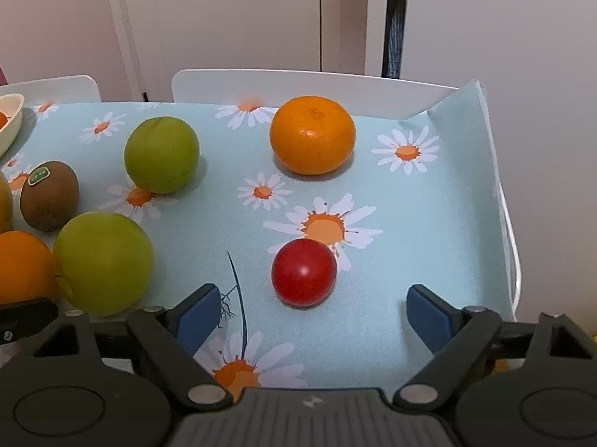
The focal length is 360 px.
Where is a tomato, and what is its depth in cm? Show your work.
Position in the image: (304, 272)
Edge pixels: (297, 308), (310, 239)
Size in the image = √((310 − 297)² + (308 − 239)²) = 70 px
Actual size ≈ 3.4 cm
Distance = focal length × actual size / size in the image = 360 × 3.4 / 70 = 17.5 cm
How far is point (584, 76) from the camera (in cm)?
28.5
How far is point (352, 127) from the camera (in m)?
0.236
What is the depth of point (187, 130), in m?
0.223
